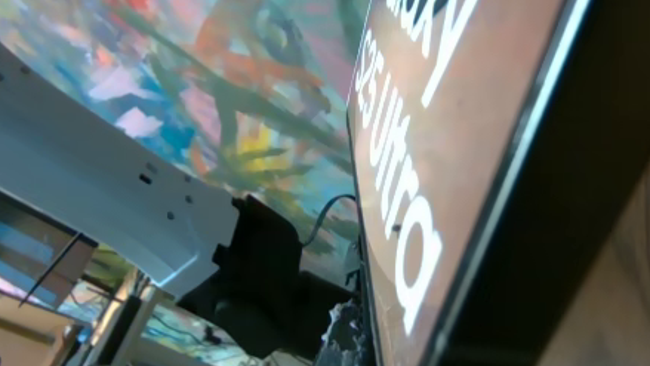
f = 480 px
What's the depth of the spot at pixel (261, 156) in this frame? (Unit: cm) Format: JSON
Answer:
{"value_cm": 130.4}
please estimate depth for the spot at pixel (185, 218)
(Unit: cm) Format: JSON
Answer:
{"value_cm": 31.5}
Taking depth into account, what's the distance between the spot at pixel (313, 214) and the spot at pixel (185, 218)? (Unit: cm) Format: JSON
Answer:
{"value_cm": 115.7}
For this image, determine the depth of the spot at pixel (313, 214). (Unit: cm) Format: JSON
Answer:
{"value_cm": 146.8}
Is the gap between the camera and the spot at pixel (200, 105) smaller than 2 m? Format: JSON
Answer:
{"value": true}
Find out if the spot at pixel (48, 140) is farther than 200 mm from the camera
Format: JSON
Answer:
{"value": true}
